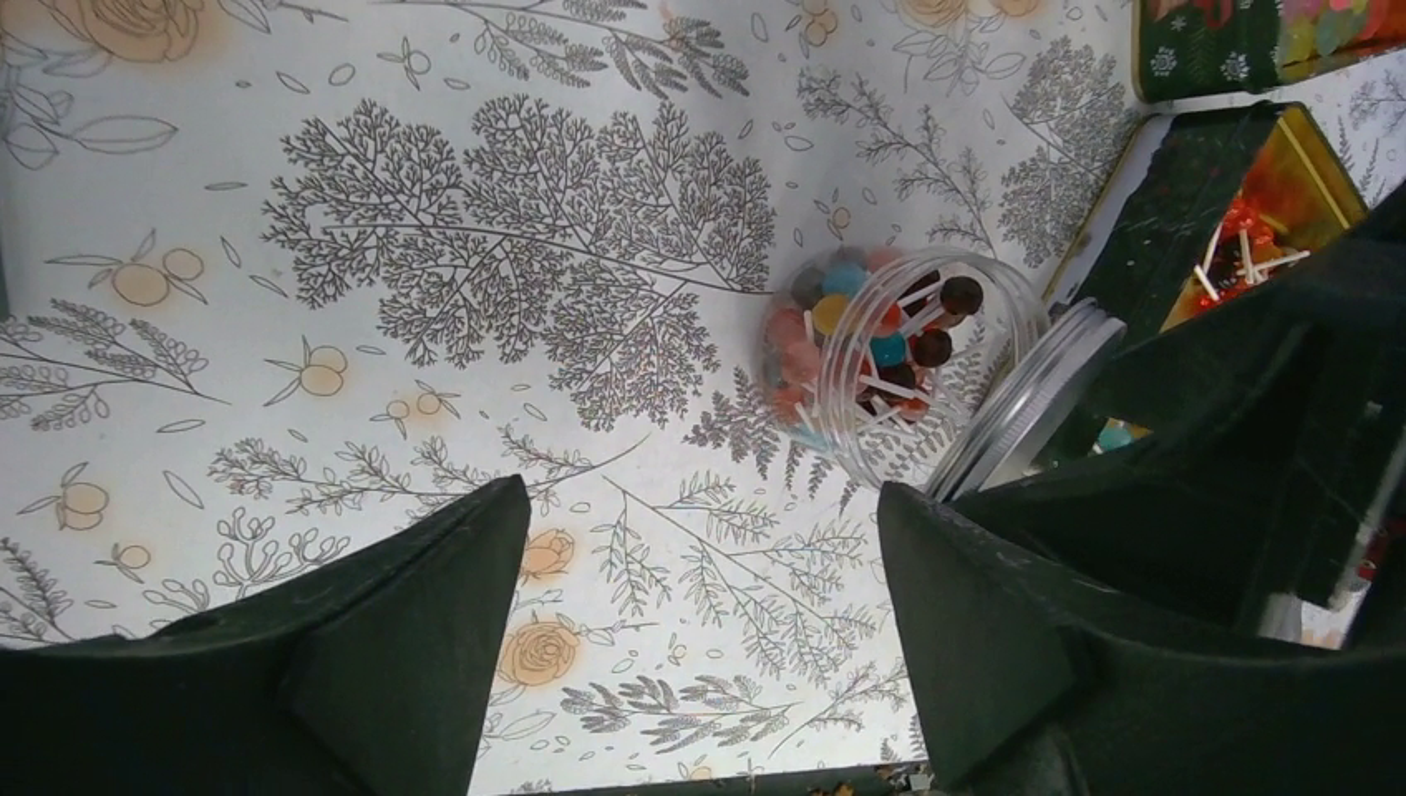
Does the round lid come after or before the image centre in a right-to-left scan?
before
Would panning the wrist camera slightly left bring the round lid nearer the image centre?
no
